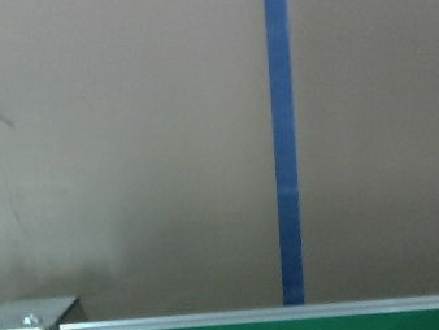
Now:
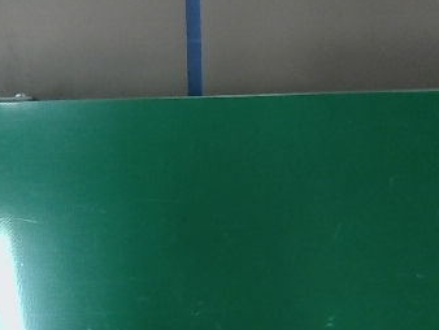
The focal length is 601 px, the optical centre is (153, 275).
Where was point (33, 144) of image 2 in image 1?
out of view
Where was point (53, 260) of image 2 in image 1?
out of view
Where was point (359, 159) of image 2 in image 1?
out of view
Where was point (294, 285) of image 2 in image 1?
out of view
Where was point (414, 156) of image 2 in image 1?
out of view
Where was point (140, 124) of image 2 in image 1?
out of view
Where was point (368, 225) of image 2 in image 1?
out of view
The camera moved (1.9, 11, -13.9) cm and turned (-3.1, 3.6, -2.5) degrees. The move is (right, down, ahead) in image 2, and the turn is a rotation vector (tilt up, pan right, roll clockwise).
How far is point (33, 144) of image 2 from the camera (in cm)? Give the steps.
Same point in image 1: out of view, so can't triangulate
Depth by eye ≈ 35.3 cm
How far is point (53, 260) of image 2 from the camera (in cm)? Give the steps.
Same point in image 1: out of view, so can't triangulate
Depth by eye ≈ 36.4 cm
